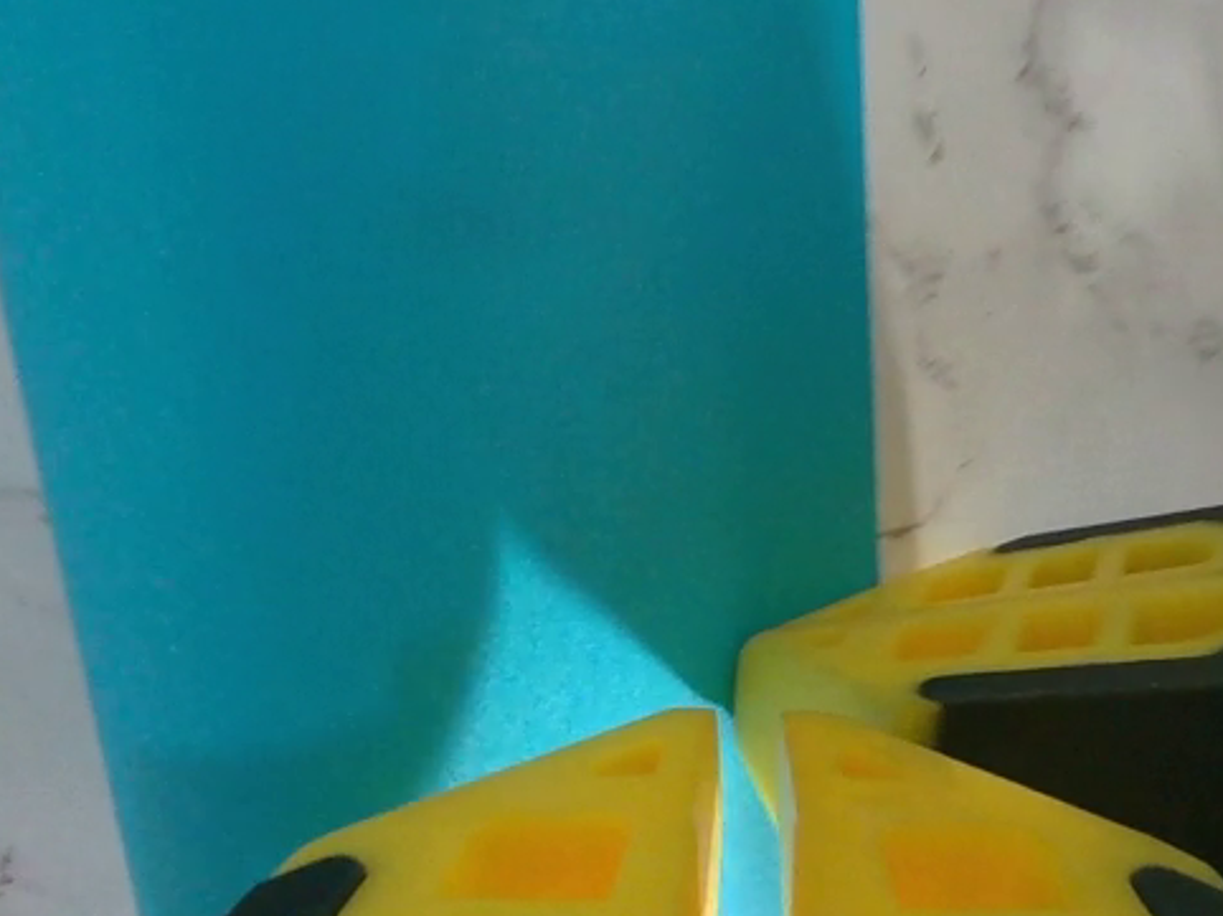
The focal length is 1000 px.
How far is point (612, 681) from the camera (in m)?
0.119
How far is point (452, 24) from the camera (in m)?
0.098
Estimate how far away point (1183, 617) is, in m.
0.096
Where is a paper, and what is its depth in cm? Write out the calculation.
Position in the image: (414, 280)
Endpoints: (28, 411), (870, 380)
Apparent span = √((870 − 28)² + (411 − 380)²) = 843 px
Real span ≈ 8.9 cm
Distance from the camera = focal length × real span / apparent span = 1000 × 8.9 / 843 = 10.6 cm
